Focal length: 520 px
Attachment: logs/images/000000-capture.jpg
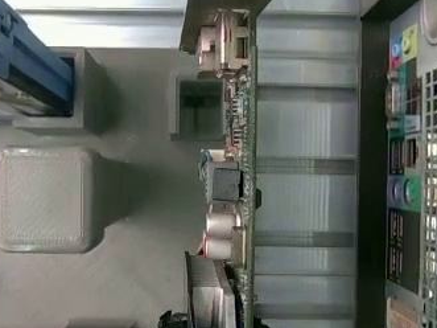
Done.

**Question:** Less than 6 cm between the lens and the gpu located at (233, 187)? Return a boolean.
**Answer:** False

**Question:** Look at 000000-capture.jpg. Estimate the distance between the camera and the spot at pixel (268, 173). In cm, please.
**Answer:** 28.7

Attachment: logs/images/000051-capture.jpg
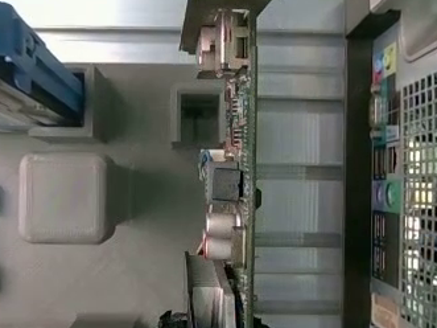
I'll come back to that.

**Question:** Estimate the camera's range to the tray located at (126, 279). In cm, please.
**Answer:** 29.8

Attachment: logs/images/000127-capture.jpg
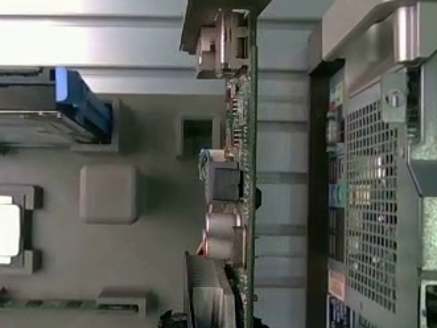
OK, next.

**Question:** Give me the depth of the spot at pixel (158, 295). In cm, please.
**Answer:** 38.8

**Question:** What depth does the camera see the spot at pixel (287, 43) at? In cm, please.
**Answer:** 40.8

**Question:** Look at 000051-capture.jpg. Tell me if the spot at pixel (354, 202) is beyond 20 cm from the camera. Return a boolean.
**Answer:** True

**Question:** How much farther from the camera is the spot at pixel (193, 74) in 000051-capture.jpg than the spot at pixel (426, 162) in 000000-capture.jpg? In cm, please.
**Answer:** 7.5

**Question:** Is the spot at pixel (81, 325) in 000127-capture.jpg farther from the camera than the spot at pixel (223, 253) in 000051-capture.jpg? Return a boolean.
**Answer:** True

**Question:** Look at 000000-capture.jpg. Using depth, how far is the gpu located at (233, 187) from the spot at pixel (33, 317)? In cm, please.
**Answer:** 18.9

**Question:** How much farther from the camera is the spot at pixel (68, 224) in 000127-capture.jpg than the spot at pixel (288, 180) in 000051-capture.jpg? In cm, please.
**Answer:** 7.5

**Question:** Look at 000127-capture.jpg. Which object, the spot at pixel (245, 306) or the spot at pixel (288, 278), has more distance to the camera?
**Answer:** spot at pixel (288, 278)

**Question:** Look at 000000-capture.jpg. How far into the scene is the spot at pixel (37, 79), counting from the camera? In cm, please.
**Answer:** 19.4

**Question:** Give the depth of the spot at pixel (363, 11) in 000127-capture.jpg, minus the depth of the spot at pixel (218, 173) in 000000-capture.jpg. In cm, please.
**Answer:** 13.6

